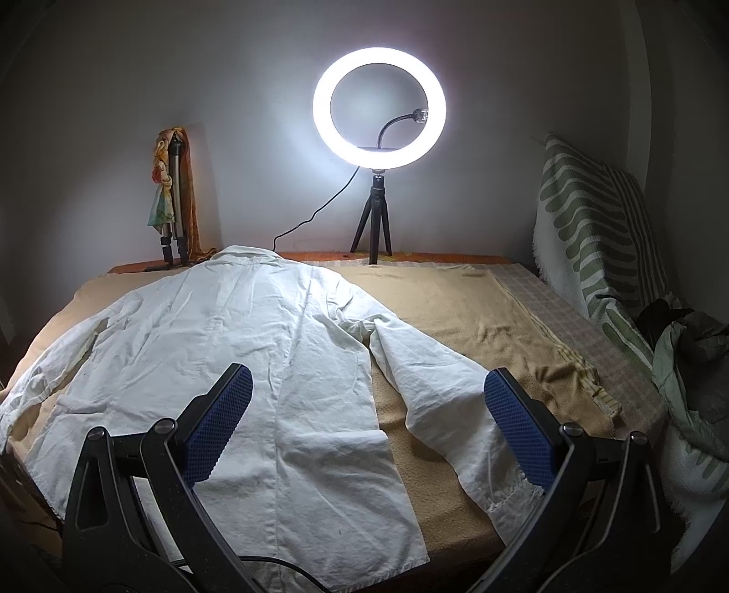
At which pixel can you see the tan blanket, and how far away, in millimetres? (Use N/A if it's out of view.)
[478, 319], 444 mm

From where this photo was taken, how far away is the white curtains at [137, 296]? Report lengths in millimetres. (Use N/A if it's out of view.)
N/A

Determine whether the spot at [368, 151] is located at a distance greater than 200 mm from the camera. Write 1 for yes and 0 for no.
1

